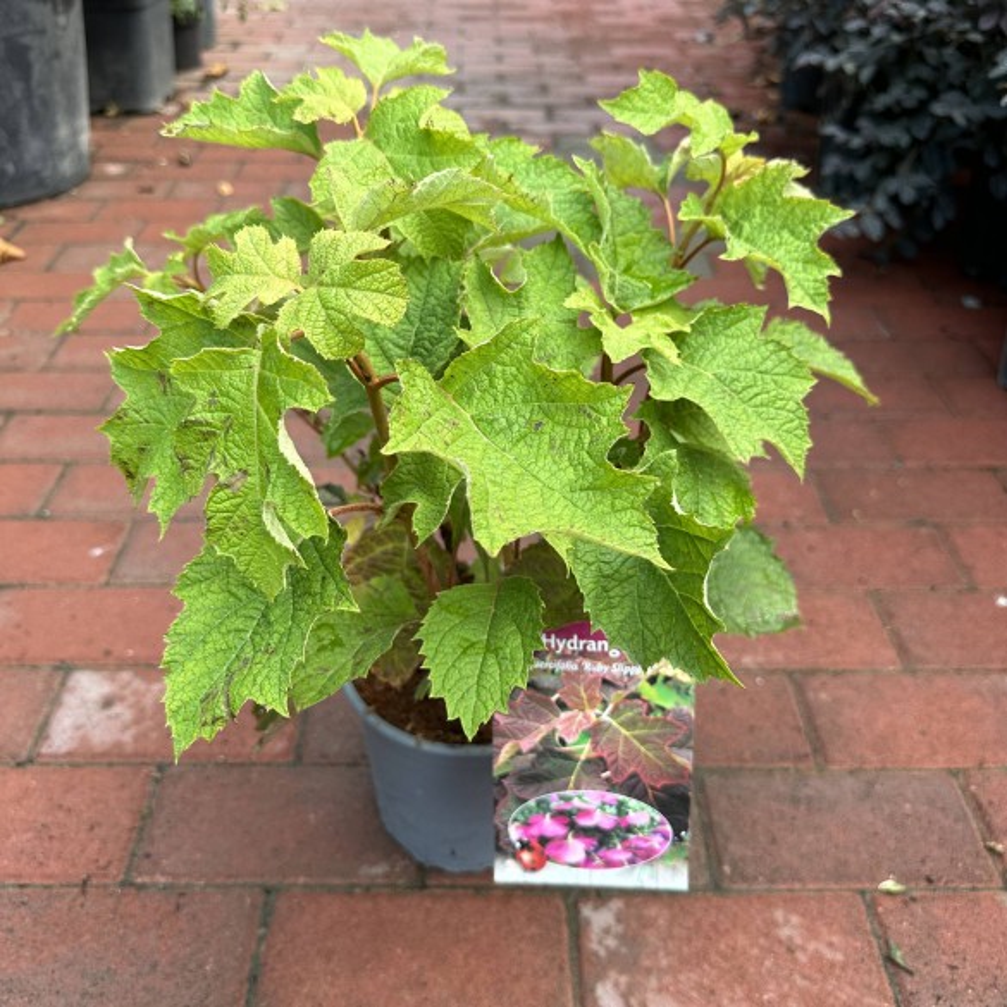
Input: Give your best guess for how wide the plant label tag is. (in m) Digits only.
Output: 0.13
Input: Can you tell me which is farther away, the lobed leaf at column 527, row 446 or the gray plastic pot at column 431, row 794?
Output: gray plastic pot
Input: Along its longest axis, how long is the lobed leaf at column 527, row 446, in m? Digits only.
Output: 0.16
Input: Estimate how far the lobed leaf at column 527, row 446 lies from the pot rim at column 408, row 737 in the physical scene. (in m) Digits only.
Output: 0.35
